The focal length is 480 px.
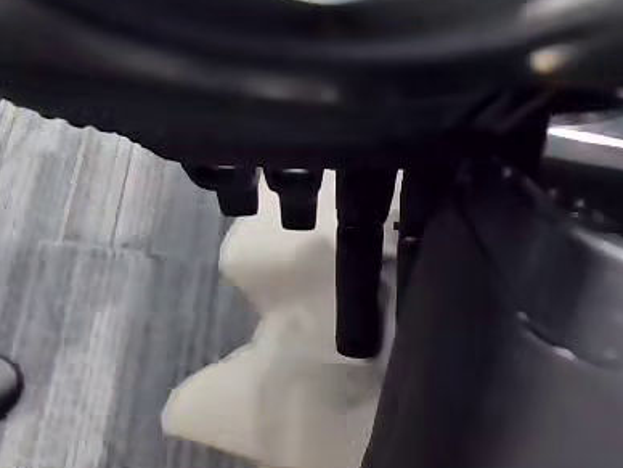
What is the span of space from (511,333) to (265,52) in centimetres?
3.8

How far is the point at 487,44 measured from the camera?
0.158 ft

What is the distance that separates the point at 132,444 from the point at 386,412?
1.841 feet

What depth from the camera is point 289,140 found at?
0.213 ft

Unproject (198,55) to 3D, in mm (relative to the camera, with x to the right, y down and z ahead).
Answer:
(-12, -19, 52)

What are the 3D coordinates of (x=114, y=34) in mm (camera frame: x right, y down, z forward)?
(-20, -20, 52)

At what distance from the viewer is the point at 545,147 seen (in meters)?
0.049

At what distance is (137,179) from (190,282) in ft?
0.482

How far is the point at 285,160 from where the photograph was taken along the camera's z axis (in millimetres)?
72

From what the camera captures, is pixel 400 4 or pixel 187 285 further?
pixel 187 285

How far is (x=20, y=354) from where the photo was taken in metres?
0.538

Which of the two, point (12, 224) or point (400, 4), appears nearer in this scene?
point (400, 4)

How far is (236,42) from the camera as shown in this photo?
5.1cm

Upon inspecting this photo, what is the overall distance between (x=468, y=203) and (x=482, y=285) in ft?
0.034

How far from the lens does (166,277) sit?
60.2 cm

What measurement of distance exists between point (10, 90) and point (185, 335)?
0.559 metres

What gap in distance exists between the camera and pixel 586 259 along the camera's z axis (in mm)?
41

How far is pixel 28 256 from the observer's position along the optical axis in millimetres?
569

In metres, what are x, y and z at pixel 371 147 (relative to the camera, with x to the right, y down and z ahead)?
(0.008, -0.011, 0.064)

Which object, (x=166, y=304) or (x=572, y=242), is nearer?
(x=572, y=242)

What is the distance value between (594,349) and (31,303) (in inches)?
24.37
